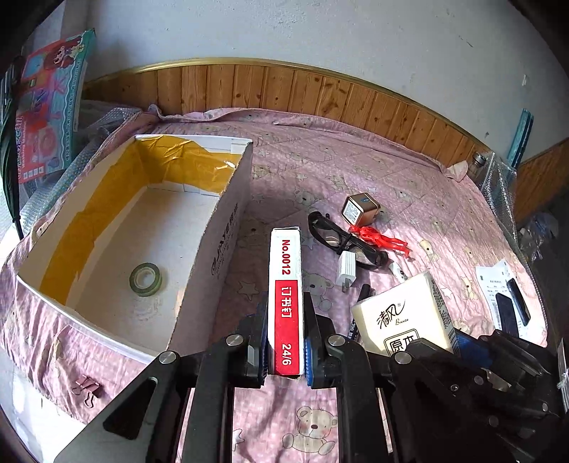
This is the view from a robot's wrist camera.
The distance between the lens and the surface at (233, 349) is 7.3 centimeters.
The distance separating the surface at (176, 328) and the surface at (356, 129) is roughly 76.8 centimeters.
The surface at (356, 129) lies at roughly 65.7 centimeters from the camera.
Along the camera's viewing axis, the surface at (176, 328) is 11.6 centimeters out.
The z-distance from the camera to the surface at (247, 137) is 54.5 centimeters.
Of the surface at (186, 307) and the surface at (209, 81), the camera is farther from the surface at (209, 81).
